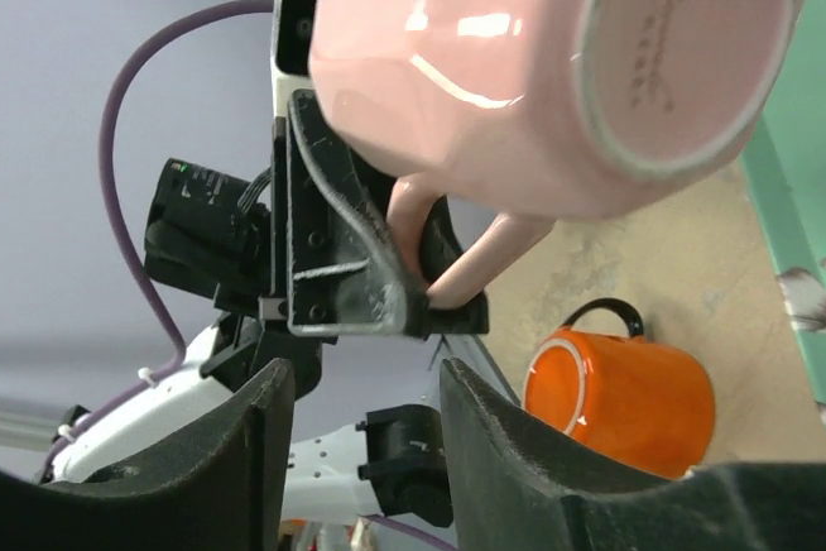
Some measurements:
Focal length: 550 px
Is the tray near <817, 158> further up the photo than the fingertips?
yes
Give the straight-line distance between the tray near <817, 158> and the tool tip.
around 29.7 cm
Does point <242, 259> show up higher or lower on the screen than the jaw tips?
higher
